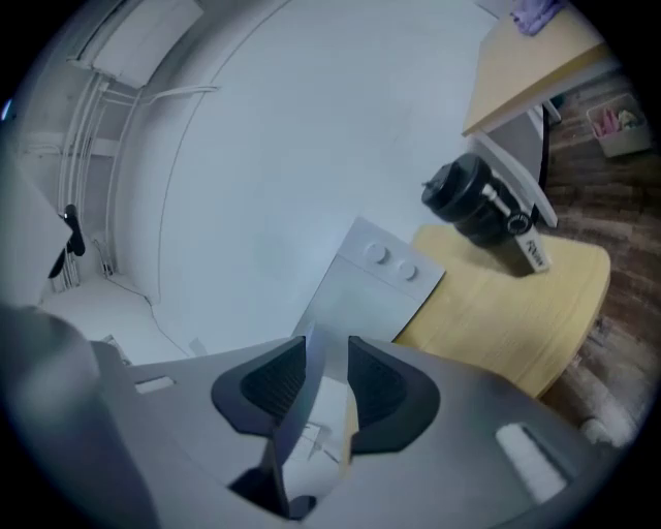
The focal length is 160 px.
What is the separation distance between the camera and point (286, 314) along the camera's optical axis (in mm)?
753

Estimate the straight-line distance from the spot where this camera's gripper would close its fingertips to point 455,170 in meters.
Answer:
0.20

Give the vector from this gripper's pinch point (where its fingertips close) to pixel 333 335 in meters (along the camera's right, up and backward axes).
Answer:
(0.018, -0.140, -0.280)

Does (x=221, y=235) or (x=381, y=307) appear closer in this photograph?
(x=381, y=307)

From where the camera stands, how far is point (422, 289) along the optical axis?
317 mm

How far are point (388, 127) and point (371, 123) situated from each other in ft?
0.24

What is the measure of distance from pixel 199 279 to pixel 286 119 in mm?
982

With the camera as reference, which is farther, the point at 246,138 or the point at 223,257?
the point at 223,257

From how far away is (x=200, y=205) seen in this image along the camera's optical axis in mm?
673

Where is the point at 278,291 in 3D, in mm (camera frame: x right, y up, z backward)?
(-245, -145, -728)

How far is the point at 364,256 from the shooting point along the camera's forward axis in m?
0.32

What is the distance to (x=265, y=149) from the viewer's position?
0.57 meters

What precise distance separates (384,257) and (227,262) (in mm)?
770

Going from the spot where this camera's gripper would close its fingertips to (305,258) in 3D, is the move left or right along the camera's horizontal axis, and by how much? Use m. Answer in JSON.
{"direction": "left", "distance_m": 0.097}

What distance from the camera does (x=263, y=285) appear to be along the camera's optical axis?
73.2 cm

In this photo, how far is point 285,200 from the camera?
624 mm

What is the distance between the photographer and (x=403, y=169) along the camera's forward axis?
535mm

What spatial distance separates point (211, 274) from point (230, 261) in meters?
0.18

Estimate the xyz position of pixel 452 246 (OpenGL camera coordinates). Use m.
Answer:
(0.310, 0.039, -0.330)

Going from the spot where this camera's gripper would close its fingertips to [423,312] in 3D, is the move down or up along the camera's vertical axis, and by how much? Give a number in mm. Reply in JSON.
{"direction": "down", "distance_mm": 65}

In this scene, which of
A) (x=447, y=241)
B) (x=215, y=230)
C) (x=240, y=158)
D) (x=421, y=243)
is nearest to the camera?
(x=447, y=241)

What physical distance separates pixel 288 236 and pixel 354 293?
1.410 feet

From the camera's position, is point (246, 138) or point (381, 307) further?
point (246, 138)

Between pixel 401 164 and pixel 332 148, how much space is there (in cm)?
28.6

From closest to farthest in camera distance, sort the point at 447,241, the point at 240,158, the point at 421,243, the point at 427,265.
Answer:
the point at 427,265
the point at 447,241
the point at 421,243
the point at 240,158

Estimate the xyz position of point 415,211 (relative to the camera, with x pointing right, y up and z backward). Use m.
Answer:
(0.351, 0.205, -0.568)

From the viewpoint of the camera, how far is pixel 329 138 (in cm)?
54.0
